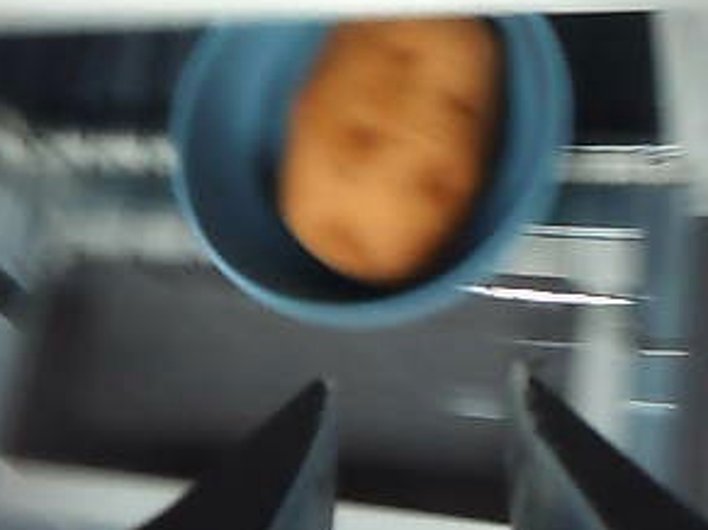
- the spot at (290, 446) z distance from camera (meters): 0.110
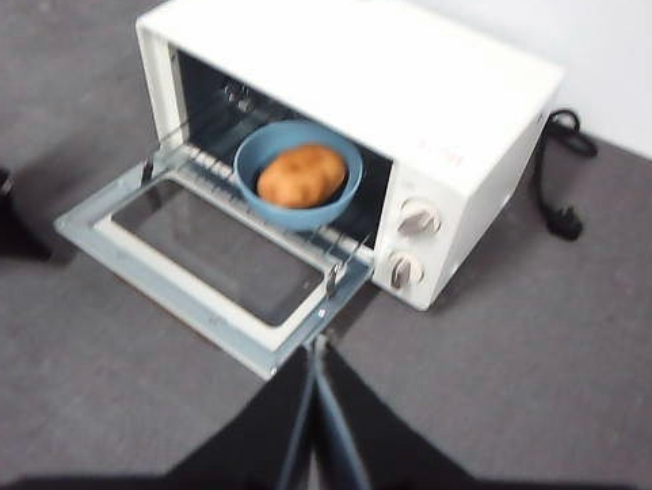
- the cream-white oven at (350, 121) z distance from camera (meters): 0.508
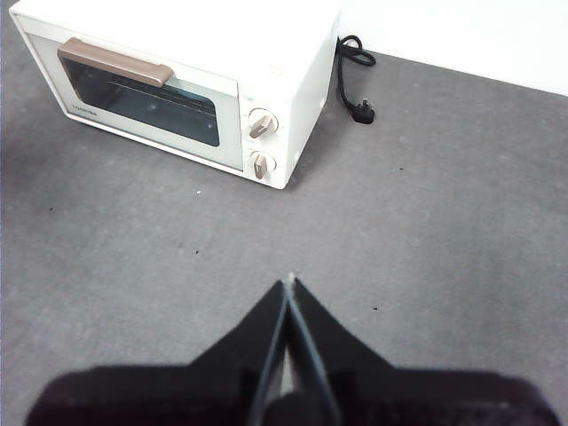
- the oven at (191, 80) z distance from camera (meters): 0.462
